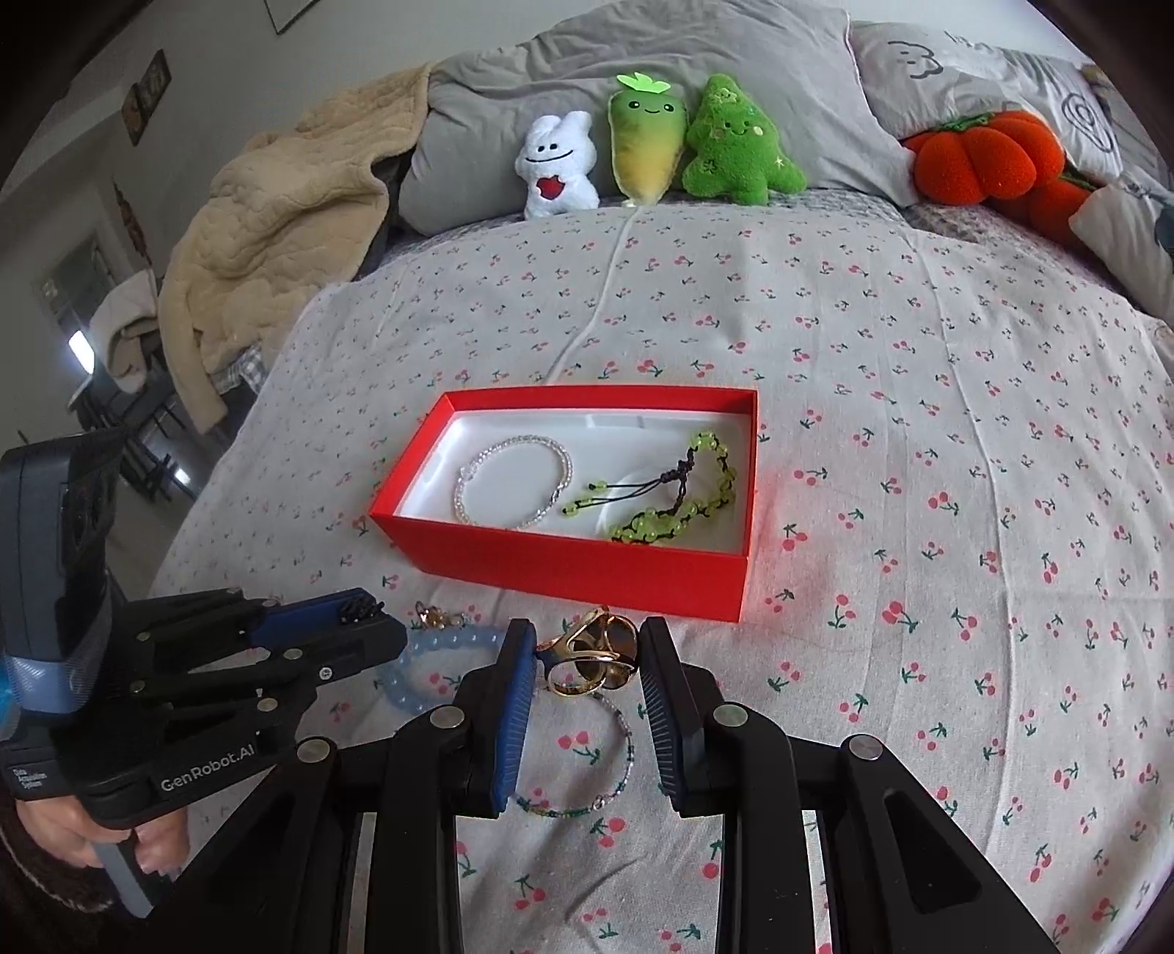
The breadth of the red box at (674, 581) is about 0.107 metres.
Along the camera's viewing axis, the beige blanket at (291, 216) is 0.616 metres out.
